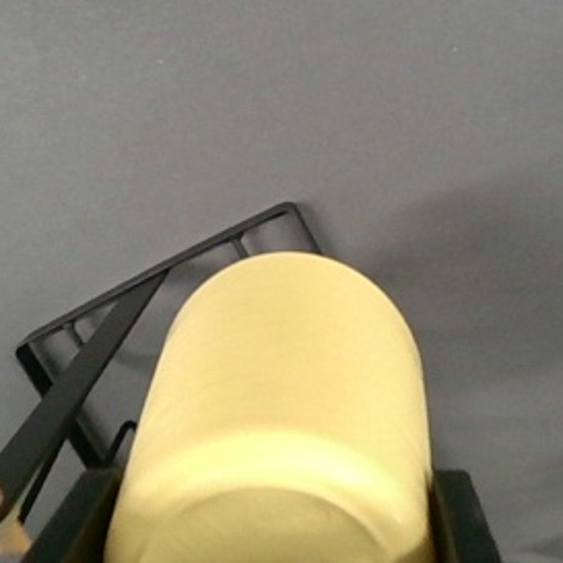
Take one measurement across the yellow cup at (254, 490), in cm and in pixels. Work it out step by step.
Physical span ≈ 5.3 cm
Edges: (120, 490), (429, 490)
Span in pixels = 429 − 120 = 309 px
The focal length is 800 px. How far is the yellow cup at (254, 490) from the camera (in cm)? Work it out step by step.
Depth = focal length × physical span / span in pixels = 800 × 5.3 / 309 = 13.7 cm
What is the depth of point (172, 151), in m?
0.315
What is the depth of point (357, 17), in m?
0.302
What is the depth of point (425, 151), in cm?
31.3
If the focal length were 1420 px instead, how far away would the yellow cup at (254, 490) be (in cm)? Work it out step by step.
Depth = focal length × physical span / span in pixels = 1420 × 5.3 / 309 = 24.4 cm
